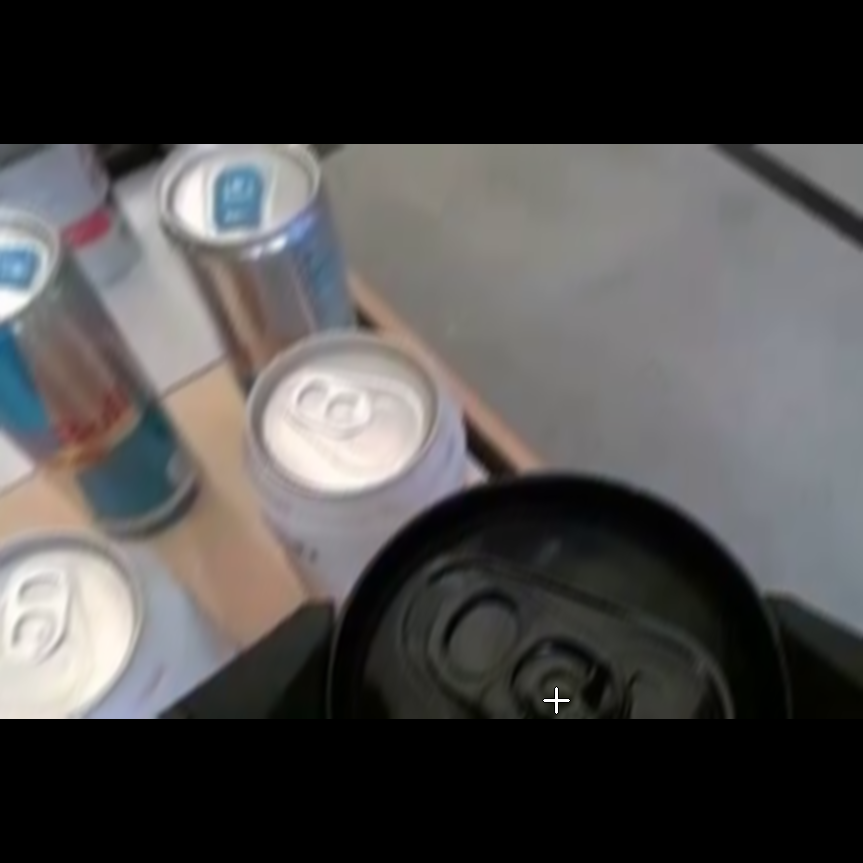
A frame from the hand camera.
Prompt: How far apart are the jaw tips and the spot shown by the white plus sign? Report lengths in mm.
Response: 17 millimetres

